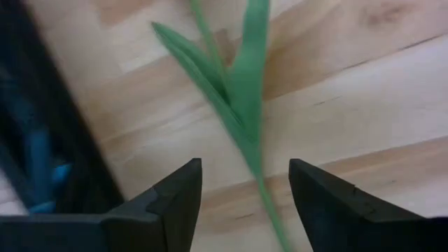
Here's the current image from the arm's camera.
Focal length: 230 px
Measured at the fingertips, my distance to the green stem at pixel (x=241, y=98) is 0.036 m.
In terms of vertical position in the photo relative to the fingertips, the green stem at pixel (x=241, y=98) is further up.
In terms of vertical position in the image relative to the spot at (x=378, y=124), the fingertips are further down.
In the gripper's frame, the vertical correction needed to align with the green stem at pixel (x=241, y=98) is 0.029 m up.
